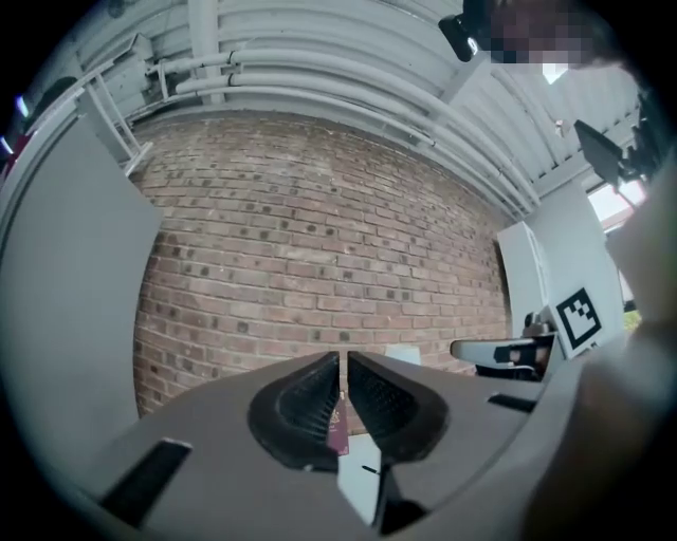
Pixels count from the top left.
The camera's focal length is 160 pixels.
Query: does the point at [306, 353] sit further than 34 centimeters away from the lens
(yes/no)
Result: Yes
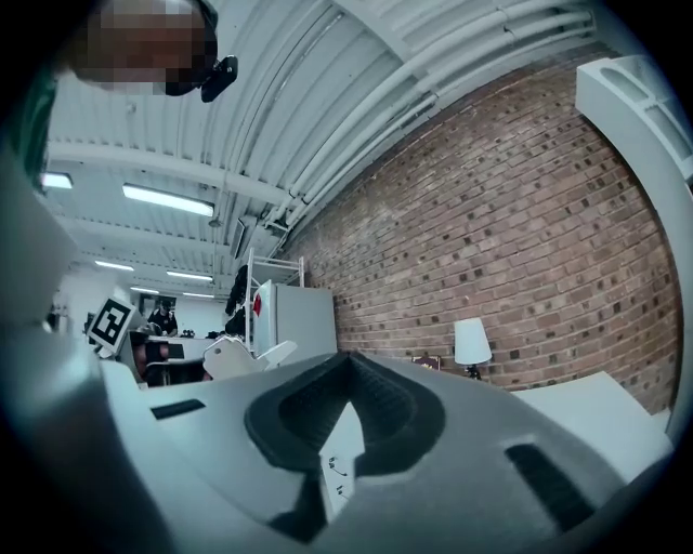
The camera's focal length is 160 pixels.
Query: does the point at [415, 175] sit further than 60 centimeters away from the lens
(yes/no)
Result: Yes
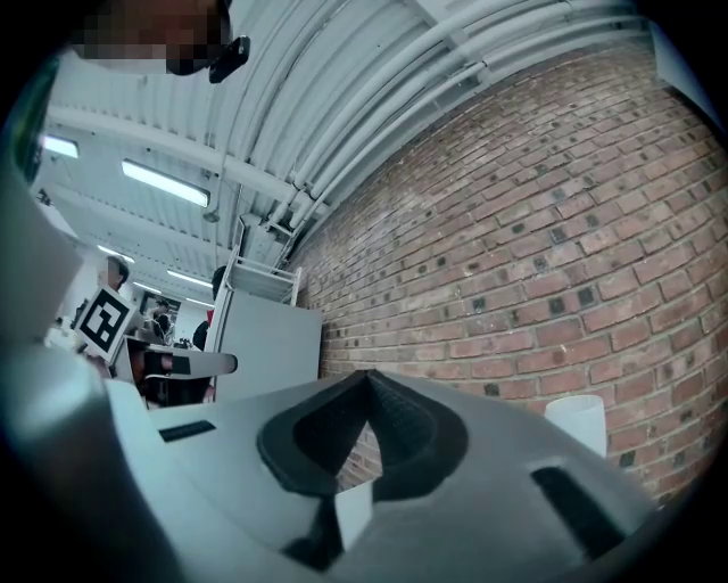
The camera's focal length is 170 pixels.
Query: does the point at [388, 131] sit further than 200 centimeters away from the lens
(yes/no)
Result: No
